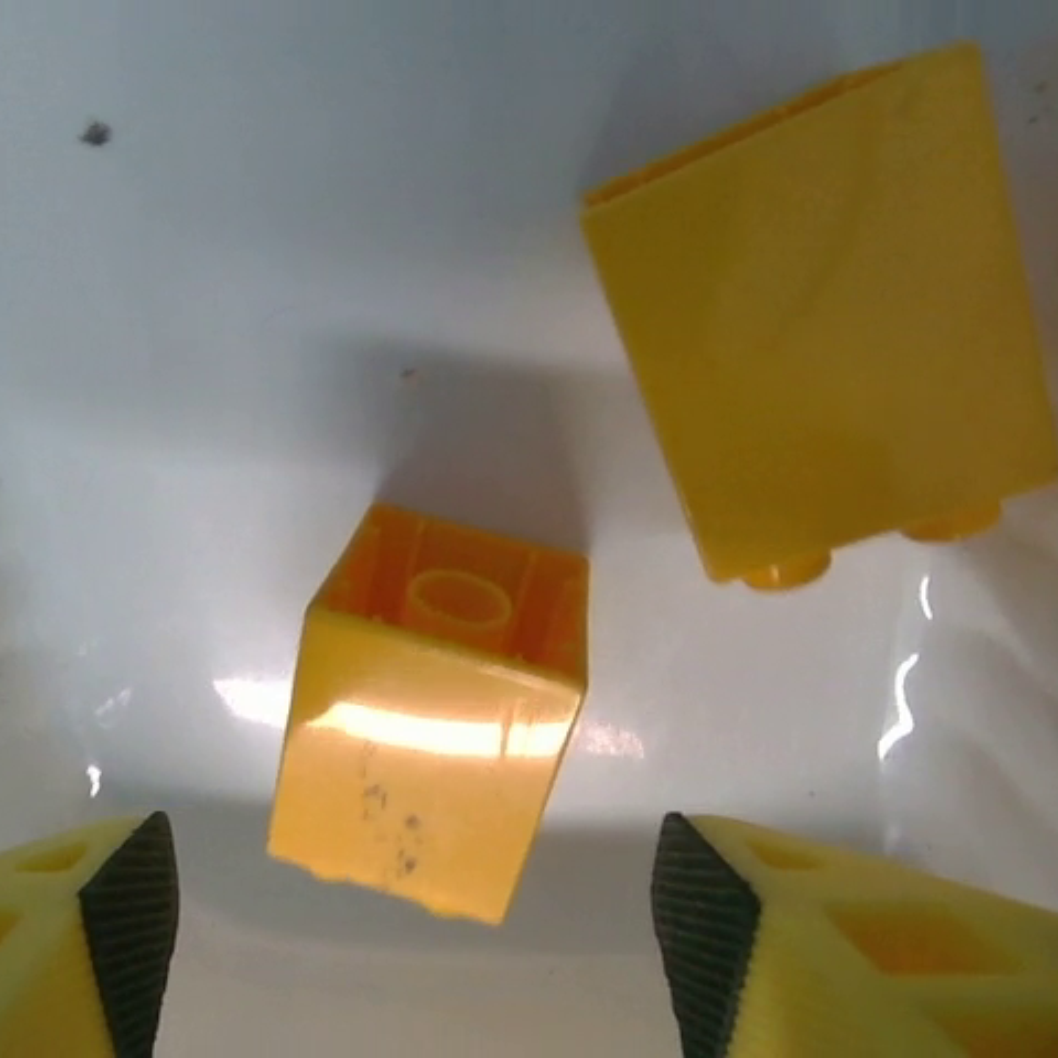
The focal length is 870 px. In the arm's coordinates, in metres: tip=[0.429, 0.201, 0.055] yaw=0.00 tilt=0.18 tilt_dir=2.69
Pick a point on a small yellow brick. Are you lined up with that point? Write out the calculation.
Small yellow brick: at (426, 706)
Spot straight below the gripper: (421, 826)
Error right in the image ≈ 0.000 m
Error up in the image ≈ 0.016 m
Image right, in the arm's axes = (cos(yaw), sin(yaw)) = (cos(0.00), sin(0.00)) = (1.000, 0.000)
Image up, in the arm's axes = (-sin(yaw), cos(yaw)) = (0.000, 1.000)
Move = error right × image right + error up × image up = 0.000 × (1.000, 0.000) + 0.016 × (0.000, 1.000) = (0.000, 0.016) m
Target = tip + move = (0.429, 0.201) + (0.000, 0.016) = (0.429, 0.217) m
Length of the move = √(0.000² + 0.016²) = 0.016 m
Lined up (within 0.02 m)? 0.016 < 0.02, so yes
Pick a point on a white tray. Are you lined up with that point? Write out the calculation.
White tray: at (27, 331)
Spot straight below the gripper: (421, 826)
Error right in the image ≈ -0.061 m
Error up in the image ≈ 0.049 m
Image right, in the arm's axes = (cos(yaw), sin(yaw)) = (cos(0.00), sin(0.00)) = (1.000, 0.000)
Image up, in the arm's axes = (-sin(yaw), cos(yaw)) = (0.000, 1.000)
Move = error right × image right + error up × image up = -0.061 × (1.000, 0.000) + 0.049 × (0.000, 1.000) = (-0.061, 0.049) m
Target = tip + move = (0.429, 0.201) + (-0.061, 0.049) = (0.368, 0.250) m
Length of the move = √((-0.061)² + 0.049²) = 0.078 m
Lined up (within 0.02 m)? 0.078 ≥ 0.02, so no
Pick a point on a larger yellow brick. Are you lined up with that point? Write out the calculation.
Larger yellow brick: at (818, 320)
Spot straight below the gripper: (421, 826)
Error right in the image ≈ 0.035 m
Error up in the image ≈ 0.056 m
Image right, in the arm's axes = (cos(yaw), sin(yaw)) = (cos(0.00), sin(0.00)) = (1.000, 0.000)
Image up, in the arm's axes = (-sin(yaw), cos(yaw)) = (0.000, 1.000)
Move = error right × image right + error up × image up = 0.035 × (1.000, 0.000) + 0.056 × (0.000, 1.000) = (0.035, 0.056) m
Target = tip + move = (0.429, 0.201) + (0.035, 0.056) = (0.464, 0.257) m
Length of the move = √(0.035² + 0.056²) = 0.066 m
Lined up (within 0.02 m)? 0.066 ≥ 0.02, so no
